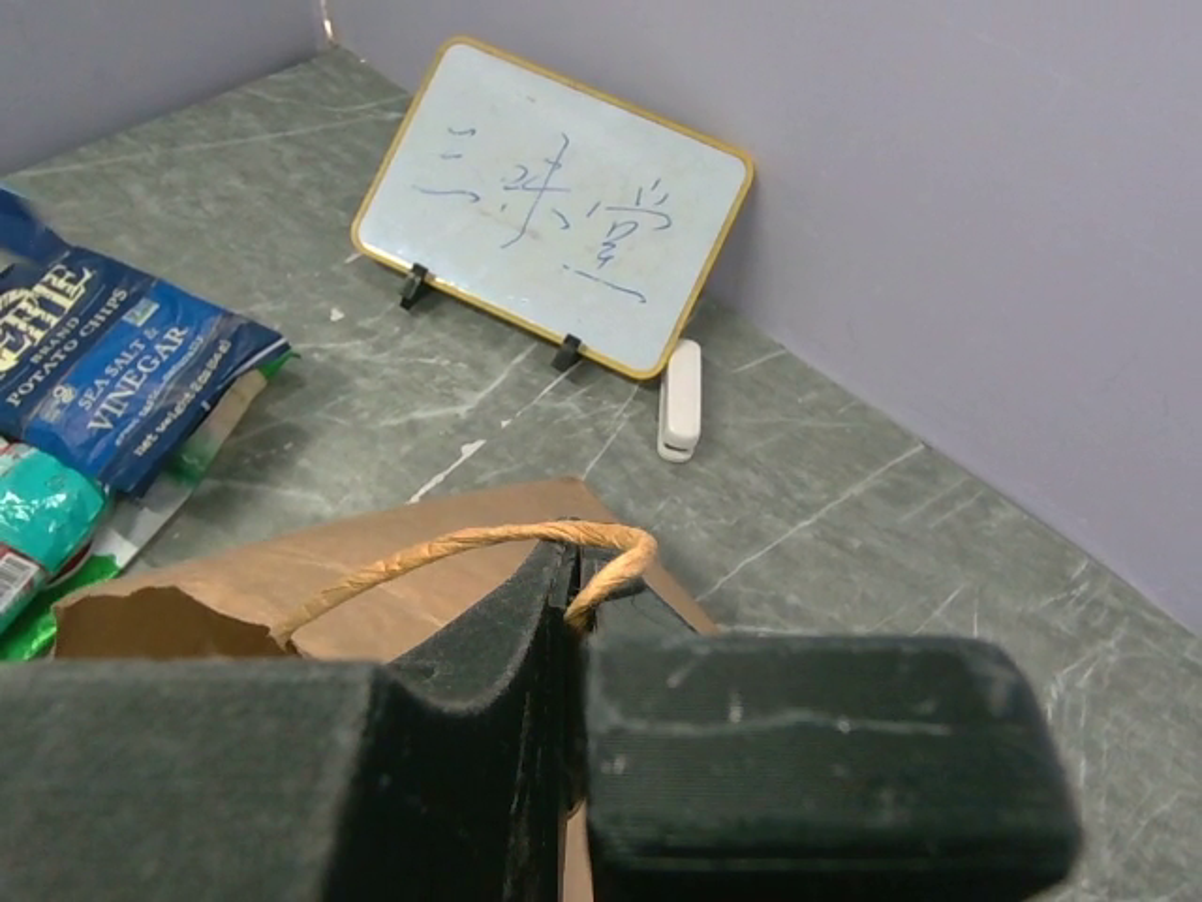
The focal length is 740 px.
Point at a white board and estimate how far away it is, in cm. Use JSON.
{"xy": [566, 211], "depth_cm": 62.7}
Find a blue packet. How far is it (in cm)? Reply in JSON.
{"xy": [119, 357], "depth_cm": 50.4}
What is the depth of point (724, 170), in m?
0.617
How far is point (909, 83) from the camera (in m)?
0.499
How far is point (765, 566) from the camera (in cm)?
56.4
